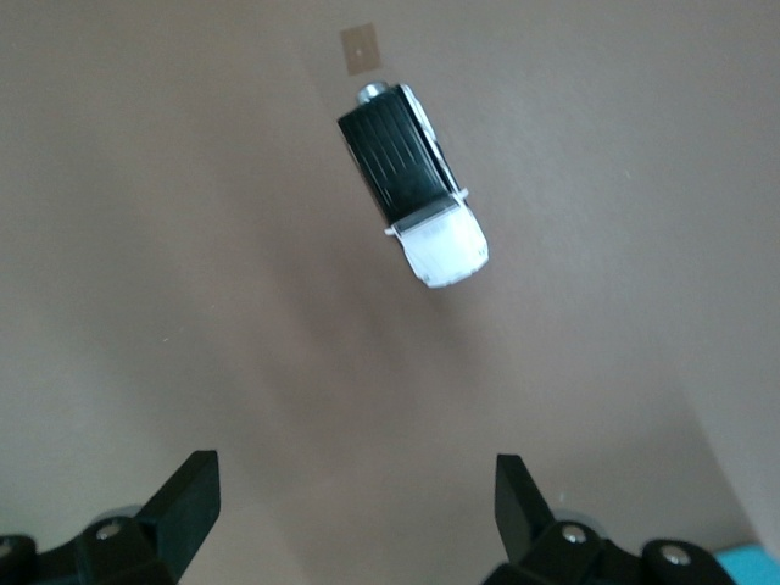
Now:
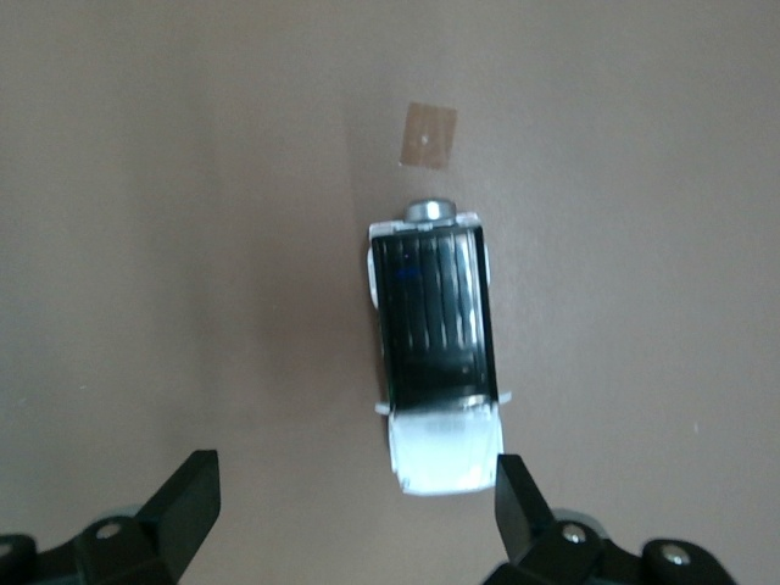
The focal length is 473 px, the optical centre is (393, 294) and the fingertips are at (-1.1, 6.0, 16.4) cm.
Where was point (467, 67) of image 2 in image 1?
out of view
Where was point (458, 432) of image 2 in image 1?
[445, 229]
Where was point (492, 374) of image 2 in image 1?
[445, 177]
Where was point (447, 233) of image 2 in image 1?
[382, 99]
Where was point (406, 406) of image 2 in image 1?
[403, 224]
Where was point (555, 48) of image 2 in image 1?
out of view
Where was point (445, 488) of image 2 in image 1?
[455, 275]
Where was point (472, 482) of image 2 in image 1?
[471, 262]
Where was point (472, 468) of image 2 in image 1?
[466, 252]
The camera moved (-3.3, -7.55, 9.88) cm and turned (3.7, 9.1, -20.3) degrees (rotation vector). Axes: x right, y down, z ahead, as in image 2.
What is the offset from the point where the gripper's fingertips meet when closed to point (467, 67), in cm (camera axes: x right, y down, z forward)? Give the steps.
Match in image 1: out of view, so can't triangulate
Depth by eye ~ 21.9 cm
Right of the camera = (x - centre x) * depth / focal length = (467 - 393) * 21.9 / 473 = 3.4 cm
Down from the camera = (y - centre y) * depth / focal length = (67 - 294) * 21.9 / 473 = -10.5 cm
Offset = (right, down, depth) - fingertips = (3.4, -10.5, 21.9) - (-1.1, 6.0, 16.4) = (4.5, -16.5, 5.5) cm
Between the fingers? no
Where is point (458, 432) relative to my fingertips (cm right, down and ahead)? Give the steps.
Match in image 1: (445, 229)
Lens distortion: small
Corrected for the turn = (445, 229) rotated by (-3.7, -9.1, 20.3) degrees = (385, 268)
Disparity in y = 268 - 432 = -164 px
Pixels from centre = 268 - 294 = -26 px
Depth = (focal length * move down - pixels from centre * move ahead) / disparity = (473 * (-7.55) - (-26) * 9.88) / (-164) = (-3571.15 - (-256.88)) / (-164) = -3314.27 / (-164) = 20.2 cm
Right of the camera = (x - centre x) * depth / focal length = (458 - 393) * 20.2 / 473 = 2.8 cm
Down from the camera = (y - centre y) * depth / focal length = (432 - 294) * 20.2 / 473 = 5.9 cm
Offset = (right, down, depth) - fingertips = (2.8, 5.9, 20.2) - (-1.1, 6.0, 16.4) = (3.9, -0.1, 3.8) cm
Between the fingers? no
